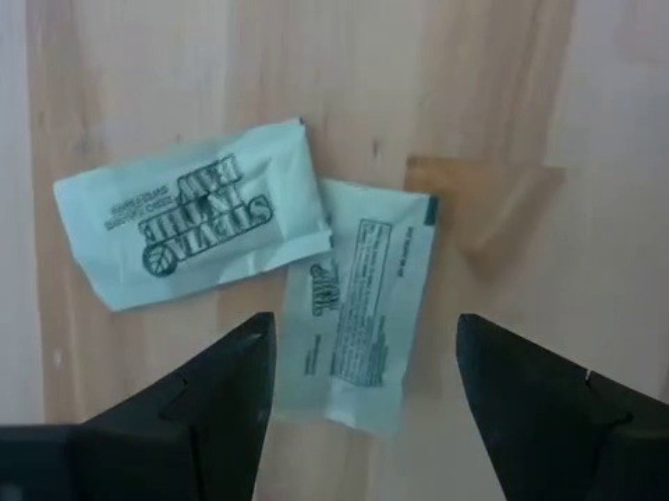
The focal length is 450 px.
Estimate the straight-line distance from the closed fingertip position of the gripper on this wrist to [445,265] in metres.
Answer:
0.026

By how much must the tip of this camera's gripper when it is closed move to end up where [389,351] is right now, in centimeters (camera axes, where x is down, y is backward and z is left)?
(0.6, -0.8, -0.6)

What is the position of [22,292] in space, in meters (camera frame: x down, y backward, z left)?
(0.011, -0.113, 0.080)

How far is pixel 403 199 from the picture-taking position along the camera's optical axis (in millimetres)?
109

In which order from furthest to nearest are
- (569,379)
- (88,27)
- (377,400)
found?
(377,400) → (88,27) → (569,379)

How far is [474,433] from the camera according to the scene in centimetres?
12.5

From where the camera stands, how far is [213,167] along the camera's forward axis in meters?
0.105

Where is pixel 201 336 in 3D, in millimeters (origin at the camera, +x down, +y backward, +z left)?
(22, -117, 35)

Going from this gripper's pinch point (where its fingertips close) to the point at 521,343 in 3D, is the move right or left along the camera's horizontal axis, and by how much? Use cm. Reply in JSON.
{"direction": "right", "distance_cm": 2.8}

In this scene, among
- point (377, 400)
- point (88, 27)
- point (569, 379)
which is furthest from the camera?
point (377, 400)

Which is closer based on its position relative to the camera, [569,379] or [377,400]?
[569,379]

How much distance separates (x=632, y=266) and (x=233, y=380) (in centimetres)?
10.4

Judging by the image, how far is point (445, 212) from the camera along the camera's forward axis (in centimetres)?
11.1

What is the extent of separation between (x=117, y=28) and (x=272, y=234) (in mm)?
58

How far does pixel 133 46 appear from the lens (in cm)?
10.1

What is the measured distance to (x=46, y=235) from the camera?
0.361 ft

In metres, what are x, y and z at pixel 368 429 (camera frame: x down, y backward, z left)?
(0.049, -0.123, -0.009)

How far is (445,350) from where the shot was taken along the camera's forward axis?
119 mm

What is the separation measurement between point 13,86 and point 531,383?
12.6 centimetres

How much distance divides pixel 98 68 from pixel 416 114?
0.074m

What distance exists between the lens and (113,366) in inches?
4.64

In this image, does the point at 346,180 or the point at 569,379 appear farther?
the point at 346,180

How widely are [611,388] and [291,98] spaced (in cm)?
8.5

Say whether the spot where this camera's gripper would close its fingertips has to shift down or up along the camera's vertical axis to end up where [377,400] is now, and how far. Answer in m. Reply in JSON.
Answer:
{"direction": "down", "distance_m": 0.020}

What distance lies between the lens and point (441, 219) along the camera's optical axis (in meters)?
0.112

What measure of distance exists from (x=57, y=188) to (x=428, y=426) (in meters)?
0.114

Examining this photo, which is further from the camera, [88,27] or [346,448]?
[346,448]
